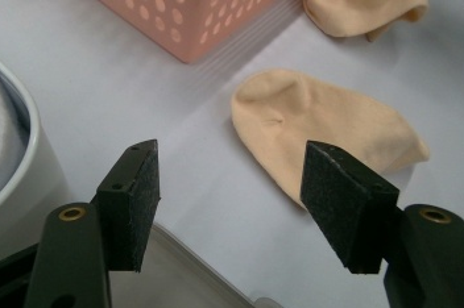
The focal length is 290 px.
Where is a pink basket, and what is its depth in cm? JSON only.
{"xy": [187, 25], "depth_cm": 18.8}
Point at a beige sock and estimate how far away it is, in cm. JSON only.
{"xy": [290, 108], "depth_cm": 20.2}
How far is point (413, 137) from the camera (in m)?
0.177
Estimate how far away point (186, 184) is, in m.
0.177
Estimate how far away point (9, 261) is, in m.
0.066
